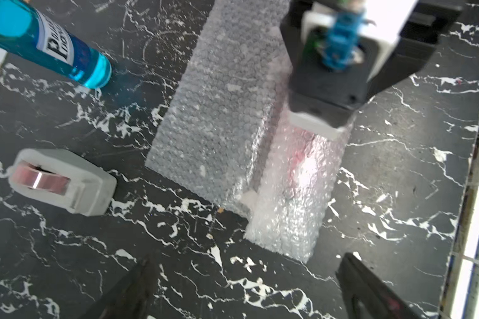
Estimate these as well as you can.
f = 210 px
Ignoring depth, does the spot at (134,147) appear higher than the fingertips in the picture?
yes
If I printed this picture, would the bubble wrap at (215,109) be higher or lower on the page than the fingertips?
higher
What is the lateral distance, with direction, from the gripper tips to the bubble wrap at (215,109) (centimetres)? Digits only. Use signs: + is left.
4.6
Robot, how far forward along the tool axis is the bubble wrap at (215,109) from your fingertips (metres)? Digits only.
0.217
